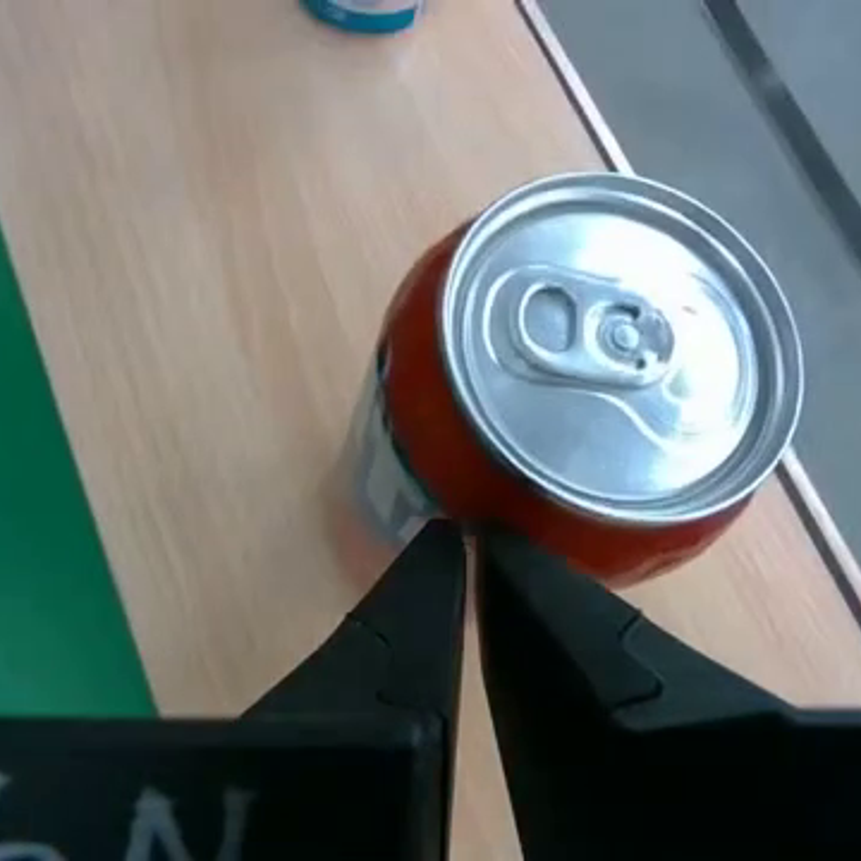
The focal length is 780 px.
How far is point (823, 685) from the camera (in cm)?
22.8
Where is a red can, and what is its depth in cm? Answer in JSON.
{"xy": [582, 402], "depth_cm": 10.7}
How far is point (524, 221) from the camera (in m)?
0.114
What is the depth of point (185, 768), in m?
0.035
